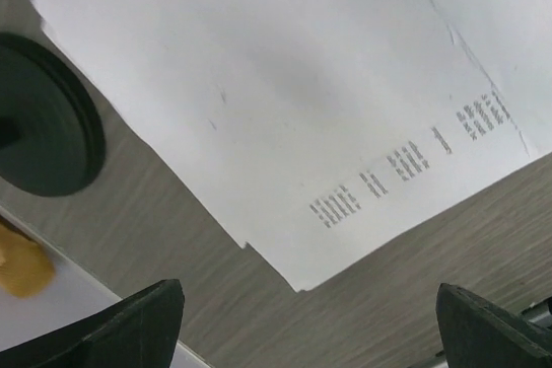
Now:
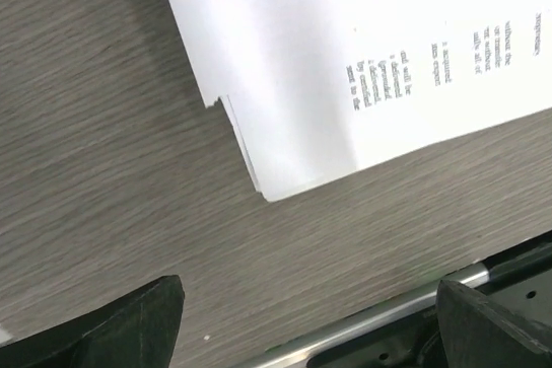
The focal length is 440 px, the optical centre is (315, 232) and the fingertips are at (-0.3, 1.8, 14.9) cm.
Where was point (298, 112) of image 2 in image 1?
[294, 237]
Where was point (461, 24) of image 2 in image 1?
[373, 155]
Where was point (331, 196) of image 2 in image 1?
[369, 271]
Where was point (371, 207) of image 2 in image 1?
[403, 275]
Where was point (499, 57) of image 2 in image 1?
[418, 165]
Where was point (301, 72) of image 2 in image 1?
[280, 218]
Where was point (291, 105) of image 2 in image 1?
[287, 235]
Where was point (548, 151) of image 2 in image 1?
out of view
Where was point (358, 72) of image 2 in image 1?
[318, 206]
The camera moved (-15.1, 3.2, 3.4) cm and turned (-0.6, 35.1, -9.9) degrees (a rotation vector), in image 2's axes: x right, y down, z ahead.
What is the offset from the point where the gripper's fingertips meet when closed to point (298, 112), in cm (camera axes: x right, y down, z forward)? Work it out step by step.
Same point in image 1: (294, 237)
Lens distortion: small
Without the rotation = (294, 237) rotated by (0.6, -35.1, 9.9) degrees = (-25, 200)
Parallax in x = -25 − 298 = -323 px
Pixels from centre = -25 − 315 = -340 px
Depth = (focal length × move right − pixels from centre × move ahead) / parallax = (440 × (-15.1) − (-340) × 3.4) / (-323) = (-6644 − (-1156)) / (-323) = -5488 / (-323) = 17.0 cm
Right of the camera = (x − centre x) × depth / focal length = (298 − 315) × 17.0 / 440 = -0.7 cm
Down from the camera = (y − centre y) × depth / focal length = (112 − 232) × 17.0 / 440 = -4.6 cm
Offset = (right, down, depth) − fingertips = (-0.7, -4.6, 17.0) − (-0.3, 1.8, 14.9) = (-0.4, -6.4, 2.1) cm
Is that point where the fingertips would close? no
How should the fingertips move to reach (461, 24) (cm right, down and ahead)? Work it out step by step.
Same point in image 1: (373, 155)
Lens distortion: small
Without the rotation = (373, 155) rotated by (0.6, -35.1, 9.9) degrees = (102, 128)
Parallax in x = 102 − 461 = -359 px
Pixels from centre = 102 − 315 = -213 px
Depth = (focal length × move right − pixels from centre × move ahead) / parallax = (440 × (-15.1) − (-213) × 3.4) / (-359) = (-6644 − (-724.2)) / (-359) = -5919.8 / (-359) = 16.5 cm
Right of the camera = (x − centre x) × depth / focal length = (461 − 315) × 16.5 / 440 = 5.5 cm
Down from the camera = (y − centre y) × depth / focal length = (24 − 232) × 16.5 / 440 = -7.8 cm
Offset = (right, down, depth) − fingertips = (5.5, -7.8, 16.5) − (-0.3, 1.8, 14.9) = (5.8, -9.6, 1.6) cm
Is that point where the fingertips would close? no
